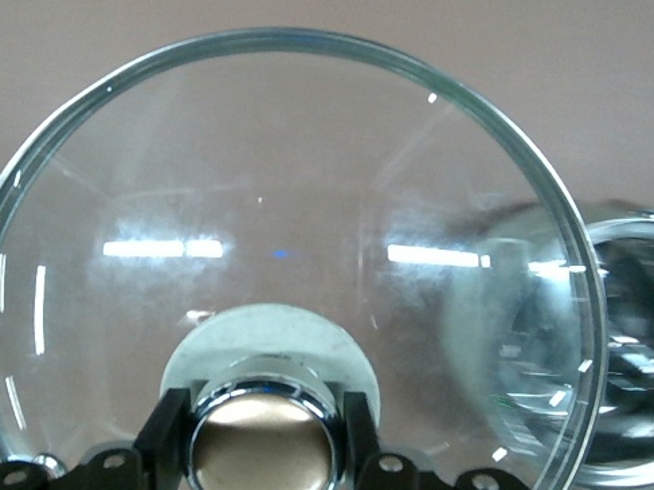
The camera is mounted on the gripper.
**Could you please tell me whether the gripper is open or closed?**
Closed on an object

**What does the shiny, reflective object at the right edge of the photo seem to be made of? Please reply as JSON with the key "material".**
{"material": "metal"}

**Where along the depth axis is point (241,384), counting from the camera (inches)?**
5.4in

**what depth is point (414,304) at
Use inches.**
9.8in

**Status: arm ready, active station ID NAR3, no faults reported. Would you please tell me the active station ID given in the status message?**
The active station ID is NAR3.

**Is the gap between the camera and point (611,375) smaller than 9.3in? (Y/N)**
N

**How far from the camera would you say the lid at (266,220) is (inches)?**
8.5in

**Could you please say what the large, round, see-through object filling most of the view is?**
It is a clear lid with a knob in the middle.

